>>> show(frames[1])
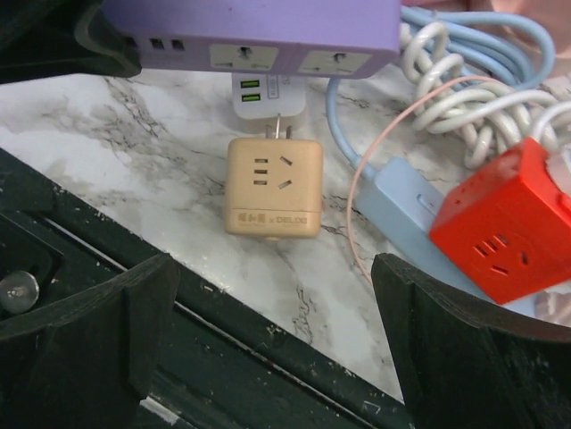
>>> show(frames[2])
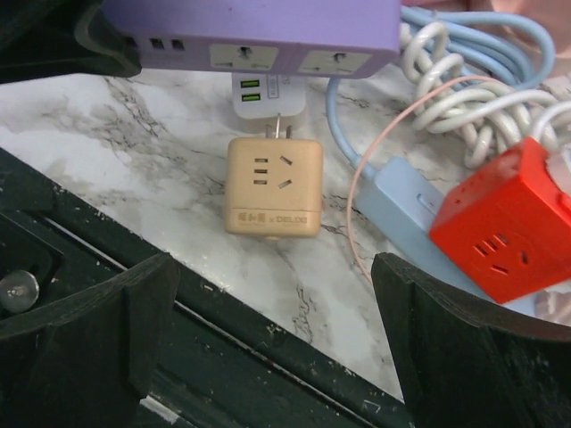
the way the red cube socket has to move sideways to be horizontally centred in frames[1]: left.
